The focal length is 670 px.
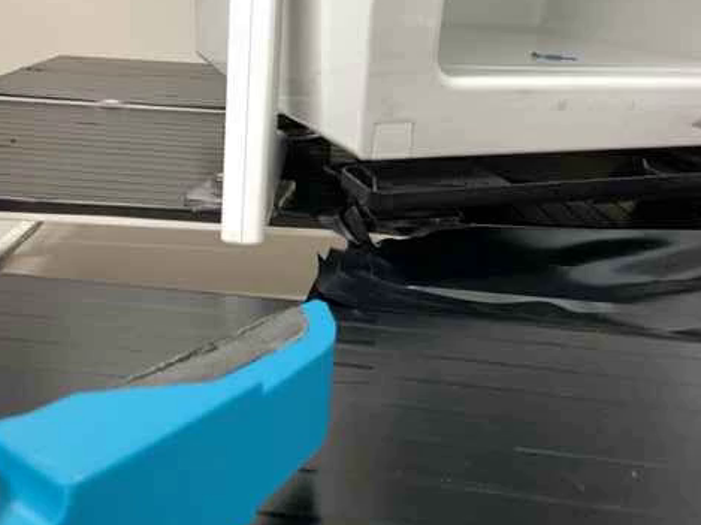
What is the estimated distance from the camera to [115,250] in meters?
0.34

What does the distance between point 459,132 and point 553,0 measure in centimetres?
38.5

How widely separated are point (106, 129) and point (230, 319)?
0.29 m

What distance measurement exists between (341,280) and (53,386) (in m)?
0.11

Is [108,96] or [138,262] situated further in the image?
[108,96]

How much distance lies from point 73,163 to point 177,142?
2.97 inches

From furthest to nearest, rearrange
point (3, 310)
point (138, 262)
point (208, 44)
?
point (208, 44)
point (138, 262)
point (3, 310)

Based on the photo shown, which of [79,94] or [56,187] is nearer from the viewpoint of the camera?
[56,187]

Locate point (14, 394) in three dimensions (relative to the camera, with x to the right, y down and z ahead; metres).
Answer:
(-0.101, 0.039, 0.201)

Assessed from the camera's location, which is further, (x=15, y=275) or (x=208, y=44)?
(x=208, y=44)

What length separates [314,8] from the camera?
0.858 ft

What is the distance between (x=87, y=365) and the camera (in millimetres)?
217

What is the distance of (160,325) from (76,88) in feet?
1.41

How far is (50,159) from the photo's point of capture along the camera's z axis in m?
0.41

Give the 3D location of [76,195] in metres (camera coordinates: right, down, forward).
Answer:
(-0.145, -0.036, 0.352)

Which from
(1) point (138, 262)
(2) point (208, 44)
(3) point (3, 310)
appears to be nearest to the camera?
(3) point (3, 310)

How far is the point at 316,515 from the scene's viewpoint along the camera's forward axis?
16.2 cm

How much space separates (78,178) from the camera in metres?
0.38

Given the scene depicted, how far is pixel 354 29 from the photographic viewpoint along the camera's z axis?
0.24 m

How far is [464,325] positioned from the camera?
9.66 inches

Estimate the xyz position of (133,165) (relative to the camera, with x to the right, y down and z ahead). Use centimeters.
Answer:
(-13.2, -5.9, 40.5)

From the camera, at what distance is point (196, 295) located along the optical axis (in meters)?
0.26

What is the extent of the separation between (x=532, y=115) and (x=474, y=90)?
0.104 feet
